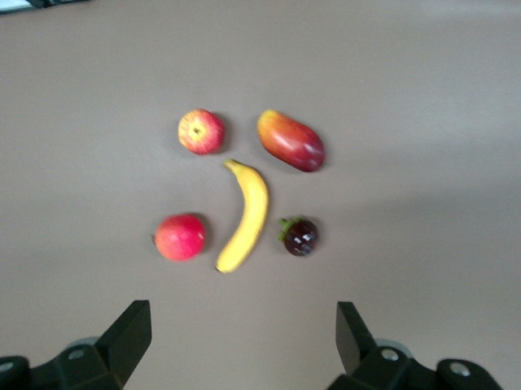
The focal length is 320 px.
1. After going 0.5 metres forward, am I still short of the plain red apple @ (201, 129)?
No.
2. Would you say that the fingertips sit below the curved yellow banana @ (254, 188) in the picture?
Yes.
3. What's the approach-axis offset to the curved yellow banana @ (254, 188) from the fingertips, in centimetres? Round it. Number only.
35
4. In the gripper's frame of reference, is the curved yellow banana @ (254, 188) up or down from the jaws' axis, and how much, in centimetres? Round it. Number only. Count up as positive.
5
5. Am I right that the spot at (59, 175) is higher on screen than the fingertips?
Yes.
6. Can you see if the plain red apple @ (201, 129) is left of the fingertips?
Yes.
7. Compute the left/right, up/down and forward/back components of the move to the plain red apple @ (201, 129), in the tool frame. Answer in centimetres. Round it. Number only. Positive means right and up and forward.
-8, 14, 32
